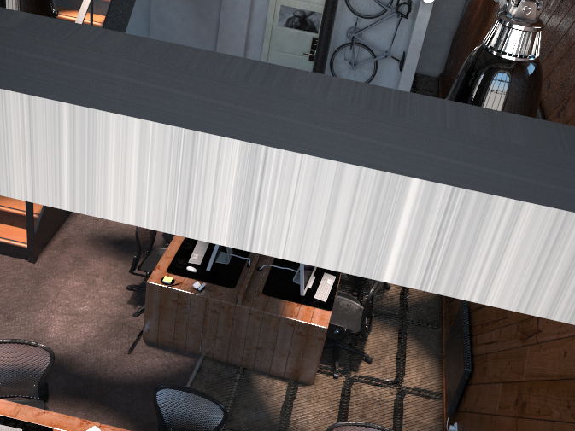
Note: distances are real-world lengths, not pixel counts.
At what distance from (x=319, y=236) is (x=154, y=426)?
656cm

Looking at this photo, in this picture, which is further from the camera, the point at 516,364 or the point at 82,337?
the point at 82,337

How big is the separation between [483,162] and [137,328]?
748cm

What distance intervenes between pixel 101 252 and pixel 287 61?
5.15m

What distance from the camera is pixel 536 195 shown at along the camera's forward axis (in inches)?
13.7

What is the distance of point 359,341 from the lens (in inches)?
313

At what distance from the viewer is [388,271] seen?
373mm

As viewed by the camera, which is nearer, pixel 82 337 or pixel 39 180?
pixel 39 180

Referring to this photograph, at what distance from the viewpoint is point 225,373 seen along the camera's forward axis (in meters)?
7.25

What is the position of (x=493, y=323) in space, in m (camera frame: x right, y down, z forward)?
(1.72, 0.90, 6.36)

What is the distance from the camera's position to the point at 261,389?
713 cm

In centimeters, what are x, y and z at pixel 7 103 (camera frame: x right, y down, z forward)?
(-13, -5, 36)

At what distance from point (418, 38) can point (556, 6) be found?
14.3ft

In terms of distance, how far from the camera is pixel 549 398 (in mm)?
4567

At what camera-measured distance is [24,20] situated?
17.0 inches

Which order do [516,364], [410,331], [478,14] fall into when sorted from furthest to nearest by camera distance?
1. [478,14]
2. [410,331]
3. [516,364]

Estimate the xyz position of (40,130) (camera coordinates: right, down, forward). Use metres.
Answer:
(-0.12, -0.04, 0.36)

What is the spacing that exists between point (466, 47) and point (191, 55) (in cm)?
1246

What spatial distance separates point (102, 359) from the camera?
7.12 metres

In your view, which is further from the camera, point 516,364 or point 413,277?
point 516,364

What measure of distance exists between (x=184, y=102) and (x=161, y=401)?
552 centimetres

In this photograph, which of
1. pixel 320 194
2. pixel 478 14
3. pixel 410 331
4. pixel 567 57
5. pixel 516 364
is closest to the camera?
pixel 320 194

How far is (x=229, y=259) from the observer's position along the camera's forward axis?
24.4ft
